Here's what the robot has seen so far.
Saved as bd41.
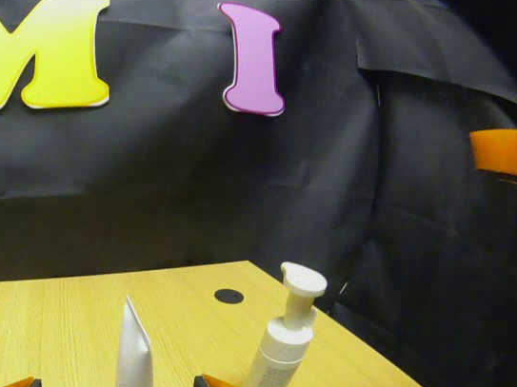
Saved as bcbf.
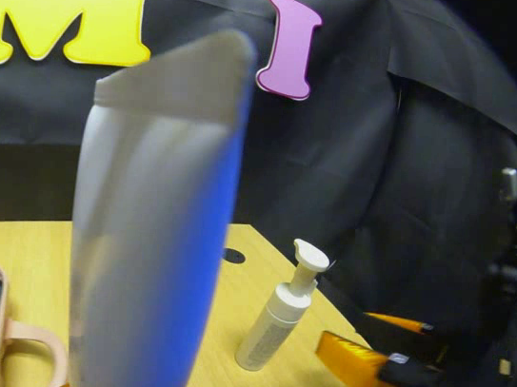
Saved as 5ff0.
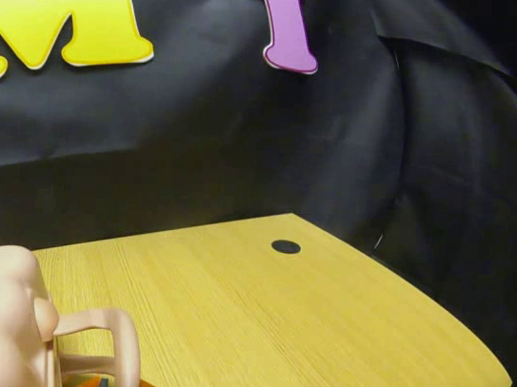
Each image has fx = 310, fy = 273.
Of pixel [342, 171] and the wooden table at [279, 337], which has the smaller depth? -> the wooden table at [279, 337]
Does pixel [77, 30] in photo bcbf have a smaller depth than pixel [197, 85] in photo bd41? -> yep
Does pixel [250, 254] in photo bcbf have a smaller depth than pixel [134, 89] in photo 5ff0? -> nope
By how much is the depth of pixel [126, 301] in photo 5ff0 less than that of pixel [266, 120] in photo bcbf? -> 31.4 centimeters
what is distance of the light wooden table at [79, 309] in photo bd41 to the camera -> 33.2 centimeters
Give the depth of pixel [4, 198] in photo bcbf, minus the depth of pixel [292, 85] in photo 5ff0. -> -18.2 centimeters
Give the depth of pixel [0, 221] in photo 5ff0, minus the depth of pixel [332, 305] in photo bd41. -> -42.4 centimeters
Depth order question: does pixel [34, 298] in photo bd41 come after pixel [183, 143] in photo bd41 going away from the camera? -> nope
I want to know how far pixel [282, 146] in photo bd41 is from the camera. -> 64.3 centimeters
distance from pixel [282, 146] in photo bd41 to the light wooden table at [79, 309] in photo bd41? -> 52.3 centimeters
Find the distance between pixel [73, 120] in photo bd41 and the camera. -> 38.8 centimeters
